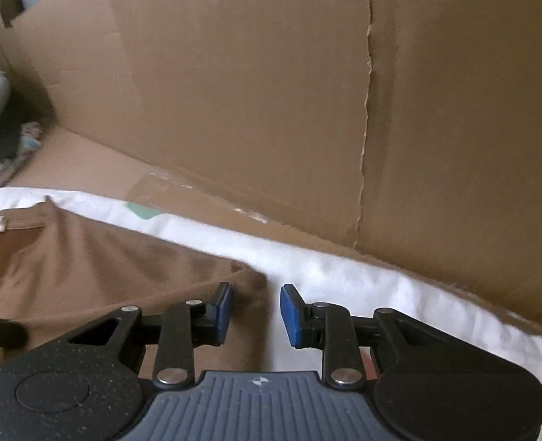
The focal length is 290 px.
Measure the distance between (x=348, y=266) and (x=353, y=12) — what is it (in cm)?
14.9

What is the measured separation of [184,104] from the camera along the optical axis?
7.86 inches

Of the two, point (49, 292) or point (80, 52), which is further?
point (80, 52)

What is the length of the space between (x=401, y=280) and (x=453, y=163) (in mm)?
91

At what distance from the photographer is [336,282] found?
0.594 ft

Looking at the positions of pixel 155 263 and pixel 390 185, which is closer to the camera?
pixel 390 185

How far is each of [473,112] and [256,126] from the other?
12.5cm

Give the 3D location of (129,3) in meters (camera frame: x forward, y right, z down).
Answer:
(0.150, -0.102, -0.157)

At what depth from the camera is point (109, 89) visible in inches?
9.64

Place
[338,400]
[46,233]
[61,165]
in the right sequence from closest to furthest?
1. [338,400]
2. [46,233]
3. [61,165]

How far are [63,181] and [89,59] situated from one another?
160mm

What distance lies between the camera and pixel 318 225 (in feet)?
0.690

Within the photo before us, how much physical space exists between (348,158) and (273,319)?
0.335ft

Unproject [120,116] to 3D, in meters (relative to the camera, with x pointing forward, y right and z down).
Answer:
(0.267, -0.159, -0.110)

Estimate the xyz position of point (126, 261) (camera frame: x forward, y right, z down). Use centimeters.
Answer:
(19.2, -10.4, 3.0)

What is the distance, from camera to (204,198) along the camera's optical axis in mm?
259

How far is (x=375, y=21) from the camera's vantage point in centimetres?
7.9

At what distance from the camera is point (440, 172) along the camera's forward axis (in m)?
0.117

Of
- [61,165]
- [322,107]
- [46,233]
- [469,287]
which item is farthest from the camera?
[61,165]

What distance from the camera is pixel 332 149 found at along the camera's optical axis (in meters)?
0.151

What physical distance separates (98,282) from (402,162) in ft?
0.684

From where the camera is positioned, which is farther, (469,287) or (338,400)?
(469,287)

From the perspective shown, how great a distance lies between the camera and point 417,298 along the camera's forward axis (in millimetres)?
162
